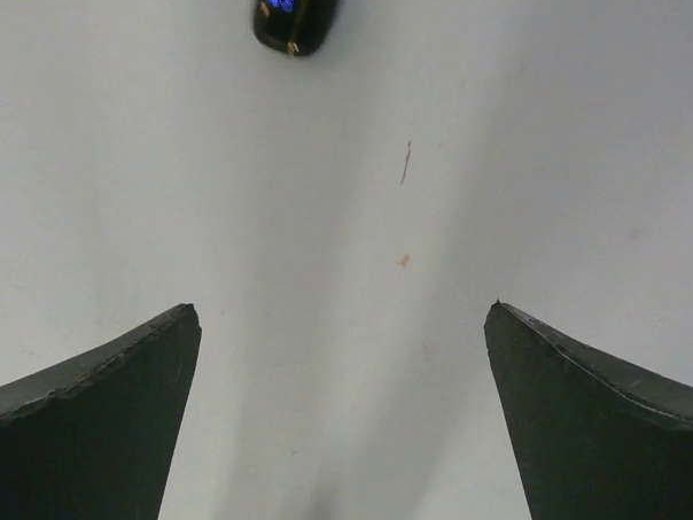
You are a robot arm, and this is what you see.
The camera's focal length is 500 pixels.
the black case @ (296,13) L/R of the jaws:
left
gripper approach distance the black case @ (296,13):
0.20 m
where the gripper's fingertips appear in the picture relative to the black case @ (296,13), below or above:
below
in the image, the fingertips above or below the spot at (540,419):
above
